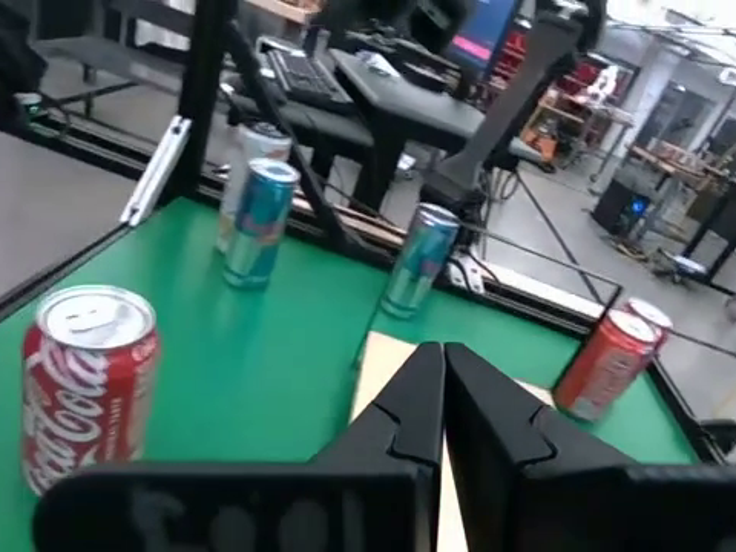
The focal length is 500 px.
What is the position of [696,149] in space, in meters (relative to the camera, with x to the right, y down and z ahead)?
(3.095, -1.191, 4.477)

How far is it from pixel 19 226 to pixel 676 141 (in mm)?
5156

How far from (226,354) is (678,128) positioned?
17.584 feet

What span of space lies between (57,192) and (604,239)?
4152mm

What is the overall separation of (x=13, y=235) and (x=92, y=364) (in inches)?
80.52

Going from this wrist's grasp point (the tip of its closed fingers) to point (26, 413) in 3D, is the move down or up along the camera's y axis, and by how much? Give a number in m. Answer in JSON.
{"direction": "down", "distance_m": 0.055}

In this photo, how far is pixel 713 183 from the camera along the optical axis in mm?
4159

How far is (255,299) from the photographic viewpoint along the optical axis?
0.552 m

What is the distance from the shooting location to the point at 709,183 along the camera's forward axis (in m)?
4.193

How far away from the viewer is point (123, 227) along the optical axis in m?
0.586

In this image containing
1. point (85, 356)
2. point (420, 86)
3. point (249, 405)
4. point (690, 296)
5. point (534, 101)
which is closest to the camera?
point (85, 356)

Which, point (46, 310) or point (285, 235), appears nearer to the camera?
point (46, 310)

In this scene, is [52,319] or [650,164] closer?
[52,319]

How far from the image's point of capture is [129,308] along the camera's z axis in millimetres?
286

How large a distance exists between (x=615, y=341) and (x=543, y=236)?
3.642 meters

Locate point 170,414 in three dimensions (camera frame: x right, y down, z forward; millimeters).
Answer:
(-150, 106, 388)

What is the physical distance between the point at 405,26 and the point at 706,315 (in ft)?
13.645

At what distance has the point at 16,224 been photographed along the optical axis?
77.88 inches

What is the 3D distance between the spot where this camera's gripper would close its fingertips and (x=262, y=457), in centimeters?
31.3

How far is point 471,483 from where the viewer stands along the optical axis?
7.9 centimetres

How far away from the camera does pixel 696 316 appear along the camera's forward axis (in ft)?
11.573

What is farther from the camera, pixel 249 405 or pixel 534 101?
pixel 534 101

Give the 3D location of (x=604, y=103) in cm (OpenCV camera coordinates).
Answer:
(237.8, -173.0, 484.5)

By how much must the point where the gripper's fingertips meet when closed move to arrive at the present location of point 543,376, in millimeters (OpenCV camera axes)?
(204, 107, 504)

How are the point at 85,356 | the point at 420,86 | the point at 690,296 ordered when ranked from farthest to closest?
1. the point at 690,296
2. the point at 420,86
3. the point at 85,356

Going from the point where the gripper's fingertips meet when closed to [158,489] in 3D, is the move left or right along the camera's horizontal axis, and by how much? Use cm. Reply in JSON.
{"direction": "left", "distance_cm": 3.2}

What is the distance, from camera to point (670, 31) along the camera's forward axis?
454.2cm
